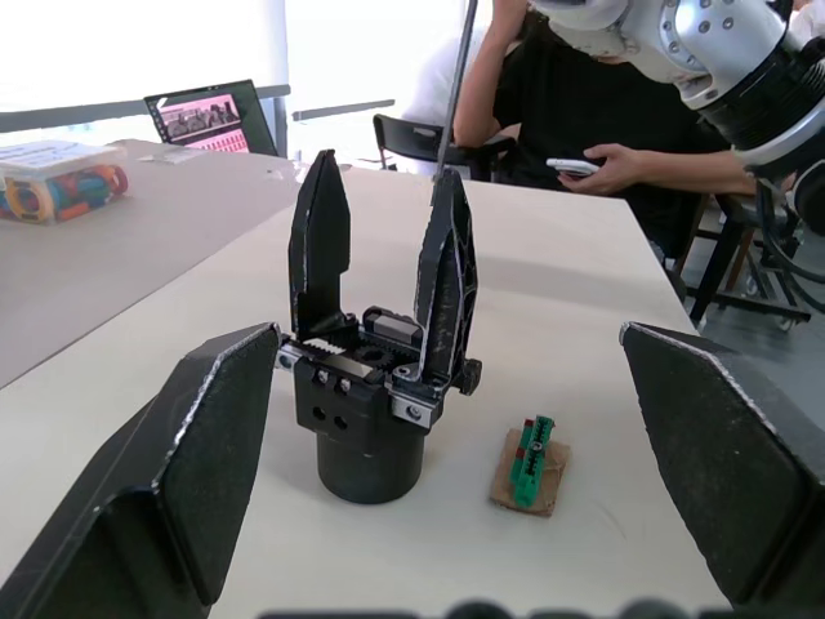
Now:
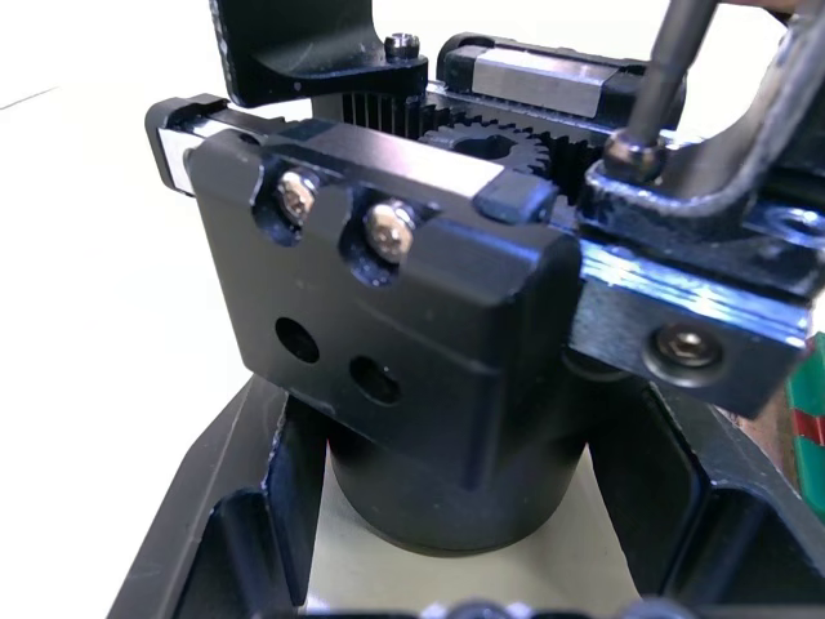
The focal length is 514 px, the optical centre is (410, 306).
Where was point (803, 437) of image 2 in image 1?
[518, 460]
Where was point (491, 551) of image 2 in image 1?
[385, 505]
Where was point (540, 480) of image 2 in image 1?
[394, 465]
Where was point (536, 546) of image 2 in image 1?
[403, 504]
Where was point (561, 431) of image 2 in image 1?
[394, 441]
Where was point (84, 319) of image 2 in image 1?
hidden
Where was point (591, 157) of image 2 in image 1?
[404, 357]
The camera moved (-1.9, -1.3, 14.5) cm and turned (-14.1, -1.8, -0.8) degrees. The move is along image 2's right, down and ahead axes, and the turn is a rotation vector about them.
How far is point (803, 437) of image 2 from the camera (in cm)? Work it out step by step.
Match in image 1: (518, 460)
Lens distortion: small
With the camera's turn undone = (518, 460) rotated by (14.1, 1.8, 0.8) degrees = (529, 331)
Disparity in x = 529 − 803 = -274 px
Pixels from centre = 529 − 410 = 119 px
Depth = (focal length × move right − pixels from centre × move ahead) ÷ disparity = (514 × (-1.9) − 119 × 14.5) ÷ (-274) = (-976.6 − 1725.5) ÷ (-274) = -2702.1 ÷ (-274) = 9.9 cm
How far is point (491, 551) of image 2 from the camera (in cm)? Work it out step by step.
Match in image 1: (385, 505)
Lens distortion: small
With the camera's turn undone = (385, 505) rotated by (14.1, 1.8, 0.8) degrees = (401, 369)
Disparity in y = 369 − 551 = -182 px
Pixels from centre = 369 − 306 = 63 px
Depth = (focal length × move down − pixels from centre × move ahead) ÷ disparity = (514 × (-1.3) − 63 × 14.5) ÷ (-182) = (-668.2 − 913.5) ÷ (-182) = -1581.7 ÷ (-182) = 8.7 cm
